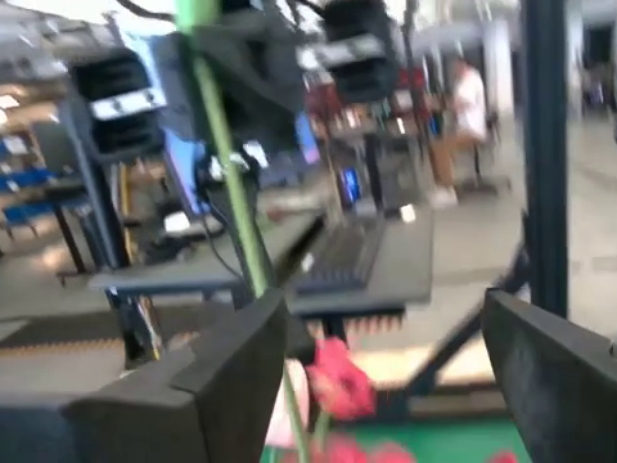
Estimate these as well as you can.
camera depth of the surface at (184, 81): 0.183 m
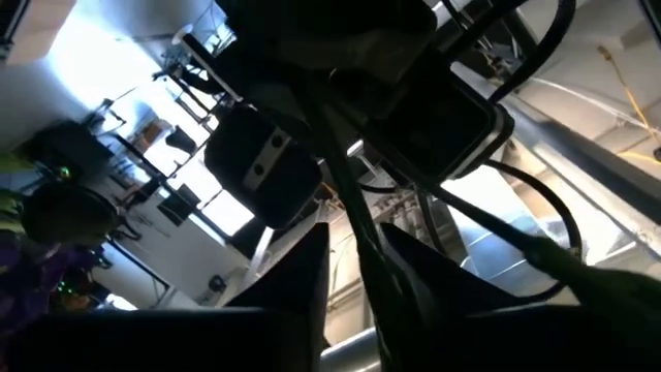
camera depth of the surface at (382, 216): 3.717 m
